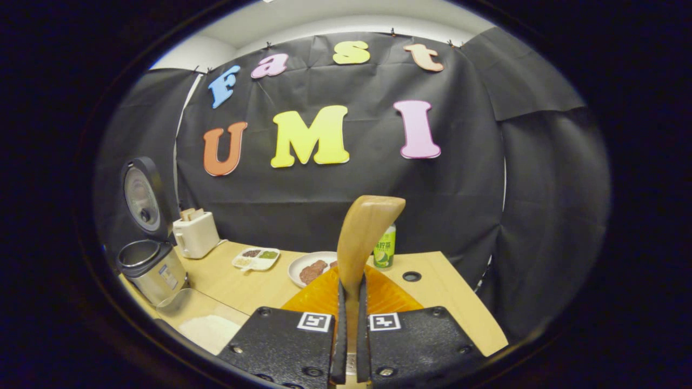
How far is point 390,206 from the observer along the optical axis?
0.086 metres

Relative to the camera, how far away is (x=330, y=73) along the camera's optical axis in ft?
2.010

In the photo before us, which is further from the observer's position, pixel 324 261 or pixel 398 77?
pixel 398 77

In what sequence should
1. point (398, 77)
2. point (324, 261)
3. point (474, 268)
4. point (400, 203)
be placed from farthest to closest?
point (474, 268) → point (398, 77) → point (324, 261) → point (400, 203)

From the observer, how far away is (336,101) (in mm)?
644

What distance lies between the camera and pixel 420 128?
58.6 centimetres

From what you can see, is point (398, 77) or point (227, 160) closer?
point (398, 77)

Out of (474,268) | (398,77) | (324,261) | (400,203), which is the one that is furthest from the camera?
(474,268)

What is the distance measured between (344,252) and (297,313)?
47mm

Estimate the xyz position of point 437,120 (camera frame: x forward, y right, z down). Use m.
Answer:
(0.574, 0.373, -0.362)

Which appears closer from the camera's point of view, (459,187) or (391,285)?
(391,285)

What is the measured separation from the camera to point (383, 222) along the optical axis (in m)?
0.087

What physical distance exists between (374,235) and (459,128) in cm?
76.5

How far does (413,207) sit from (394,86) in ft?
1.999

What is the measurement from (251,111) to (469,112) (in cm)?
104.1

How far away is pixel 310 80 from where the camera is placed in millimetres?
626

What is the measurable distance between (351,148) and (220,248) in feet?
2.404

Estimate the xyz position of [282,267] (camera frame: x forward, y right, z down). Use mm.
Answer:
(476, -203, 248)

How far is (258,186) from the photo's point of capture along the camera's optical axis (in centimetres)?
69.3

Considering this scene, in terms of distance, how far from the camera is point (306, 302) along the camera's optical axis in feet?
0.262

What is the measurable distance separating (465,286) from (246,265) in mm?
644

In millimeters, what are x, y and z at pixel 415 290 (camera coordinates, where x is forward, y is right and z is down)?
(339, 166, 257)

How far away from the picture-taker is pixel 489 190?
0.579 metres
